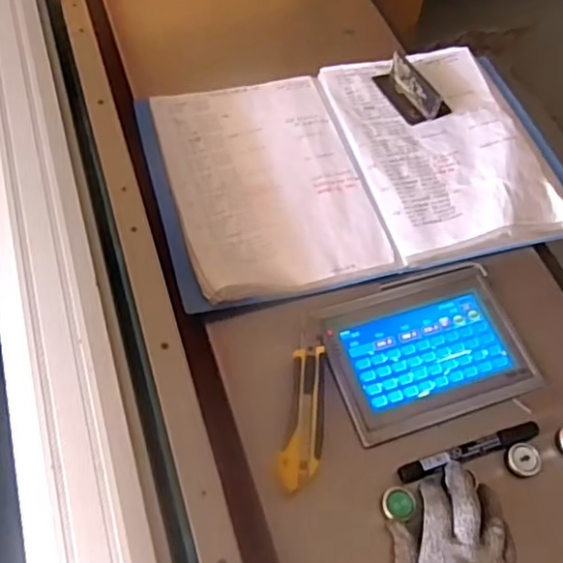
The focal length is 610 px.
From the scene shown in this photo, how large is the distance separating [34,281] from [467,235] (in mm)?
430

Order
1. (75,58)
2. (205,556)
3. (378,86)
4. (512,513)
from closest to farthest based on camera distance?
(205,556) → (512,513) → (75,58) → (378,86)

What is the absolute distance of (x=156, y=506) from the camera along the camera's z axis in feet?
1.457

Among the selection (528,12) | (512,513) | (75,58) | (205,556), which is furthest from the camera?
(528,12)

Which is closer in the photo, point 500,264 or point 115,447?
point 115,447

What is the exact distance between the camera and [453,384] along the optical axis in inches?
23.26

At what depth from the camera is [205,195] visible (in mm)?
683

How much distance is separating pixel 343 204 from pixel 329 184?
0.032m

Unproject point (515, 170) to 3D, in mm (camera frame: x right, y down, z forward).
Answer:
(267, -126, 697)

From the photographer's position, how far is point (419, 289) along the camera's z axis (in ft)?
2.115

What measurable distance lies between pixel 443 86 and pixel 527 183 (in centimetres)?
18.7

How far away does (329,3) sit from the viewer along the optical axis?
88.0 centimetres

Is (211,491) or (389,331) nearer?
(211,491)

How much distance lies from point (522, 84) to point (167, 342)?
180.1cm

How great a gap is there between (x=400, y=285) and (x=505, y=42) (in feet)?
5.733

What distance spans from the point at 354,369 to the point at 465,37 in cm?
185.0

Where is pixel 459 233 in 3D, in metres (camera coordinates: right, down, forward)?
(0.191, -0.051, 0.654)

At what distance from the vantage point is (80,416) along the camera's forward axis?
45.2 centimetres

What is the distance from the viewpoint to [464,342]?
61.1cm

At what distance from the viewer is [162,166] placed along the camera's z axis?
0.702 meters

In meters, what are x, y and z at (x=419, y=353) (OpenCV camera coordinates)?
(0.136, 0.071, 0.605)

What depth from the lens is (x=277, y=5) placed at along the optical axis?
0.879 metres

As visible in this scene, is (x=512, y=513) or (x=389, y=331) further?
(x=389, y=331)
